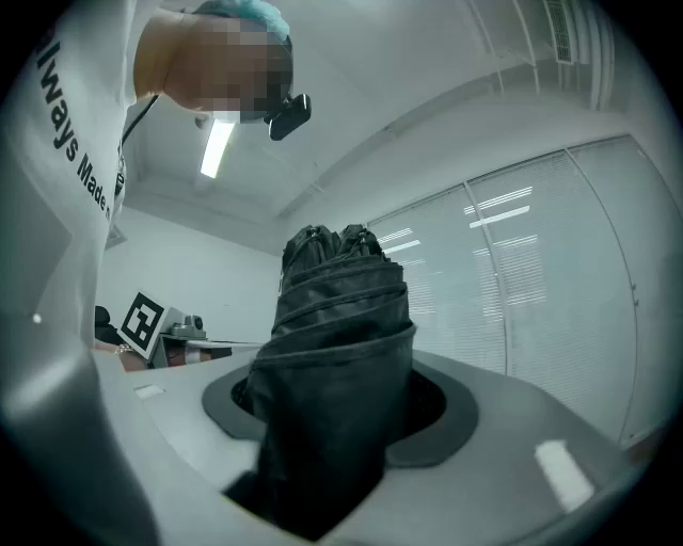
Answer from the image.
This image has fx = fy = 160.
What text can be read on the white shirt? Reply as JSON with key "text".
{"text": "always Made"}
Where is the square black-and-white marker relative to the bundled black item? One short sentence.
The marker is to the left of the bundled black item, in the background.
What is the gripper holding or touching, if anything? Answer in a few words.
A bundled black fabric item
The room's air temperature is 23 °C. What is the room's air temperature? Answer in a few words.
23 °C
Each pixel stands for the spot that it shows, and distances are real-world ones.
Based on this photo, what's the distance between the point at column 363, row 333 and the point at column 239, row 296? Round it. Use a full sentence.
The point at column 363, row 333 and the point at column 239, row 296 are 12 feet apart.
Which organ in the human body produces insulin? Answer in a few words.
The pancreas
